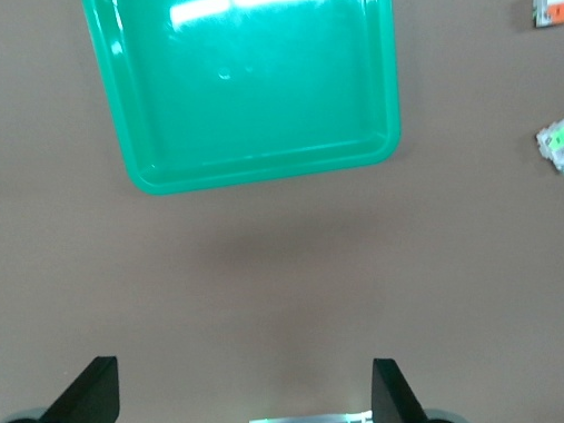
pixel (328, 396) or pixel (335, 203) nearer to camera
Tell me briefly. -> Pixel (335, 203) is nearer the lens.
Estimate depth: pixel (185, 291). Tell me briefly. -> 60.5cm, roughly.
how far away is pixel (106, 277) from pixel (328, 396)
Tell me briefly. -> Just about 37.7cm.
Which has the larger depth value, pixel (303, 358) or pixel (500, 190)? Tell me briefly. -> It would be pixel (303, 358).
How far from the camera would you say pixel (106, 277) is? Tell me briefly. -> Around 59.8cm.
